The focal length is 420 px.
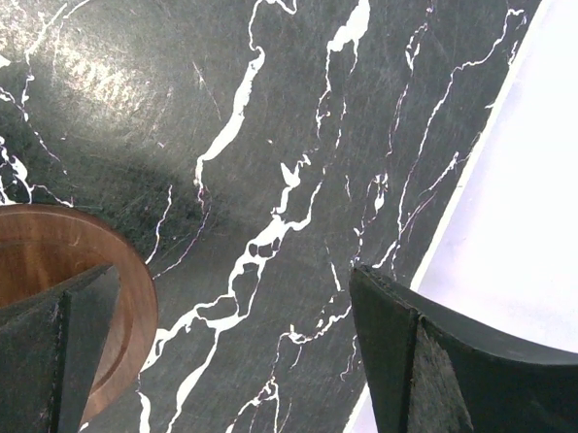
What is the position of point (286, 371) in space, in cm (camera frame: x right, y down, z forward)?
(-0.2, 8.0, 21.7)

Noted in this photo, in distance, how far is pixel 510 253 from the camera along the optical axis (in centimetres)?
26.7

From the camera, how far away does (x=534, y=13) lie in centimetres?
24.9

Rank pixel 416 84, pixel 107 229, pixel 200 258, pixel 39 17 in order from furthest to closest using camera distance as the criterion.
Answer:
pixel 416 84 → pixel 200 258 → pixel 107 229 → pixel 39 17

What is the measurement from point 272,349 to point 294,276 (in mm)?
39

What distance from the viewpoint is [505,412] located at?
0.063 m

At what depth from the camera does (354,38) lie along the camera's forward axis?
7.35 inches

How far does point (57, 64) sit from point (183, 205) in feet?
0.212

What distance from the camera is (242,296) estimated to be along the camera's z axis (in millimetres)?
190

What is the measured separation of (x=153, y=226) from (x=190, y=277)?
2.8 centimetres

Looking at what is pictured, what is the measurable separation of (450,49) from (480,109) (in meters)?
0.044

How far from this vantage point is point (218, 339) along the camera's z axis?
188 mm

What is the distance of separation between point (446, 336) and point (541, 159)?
0.229 meters

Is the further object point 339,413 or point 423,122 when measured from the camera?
point 339,413

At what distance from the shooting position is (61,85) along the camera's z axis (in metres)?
0.129

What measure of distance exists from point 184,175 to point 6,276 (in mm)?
70

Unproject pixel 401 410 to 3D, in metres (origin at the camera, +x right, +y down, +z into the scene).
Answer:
(0.027, 0.047, 0.103)

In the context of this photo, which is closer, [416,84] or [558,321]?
[416,84]

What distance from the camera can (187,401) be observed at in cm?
18.8

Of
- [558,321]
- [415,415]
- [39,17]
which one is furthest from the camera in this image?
[558,321]

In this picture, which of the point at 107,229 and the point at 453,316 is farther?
the point at 107,229

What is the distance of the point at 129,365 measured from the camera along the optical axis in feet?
0.534

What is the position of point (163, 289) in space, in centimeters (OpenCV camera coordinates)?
(-5.1, 3.0, 16.7)
